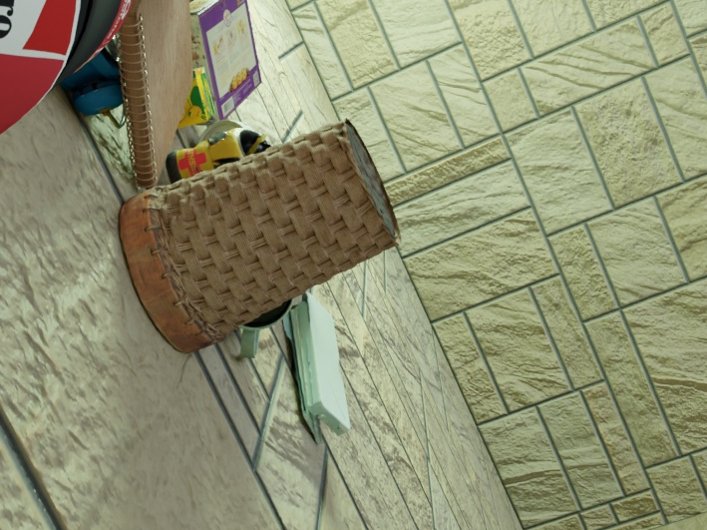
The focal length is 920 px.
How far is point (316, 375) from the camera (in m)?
1.112
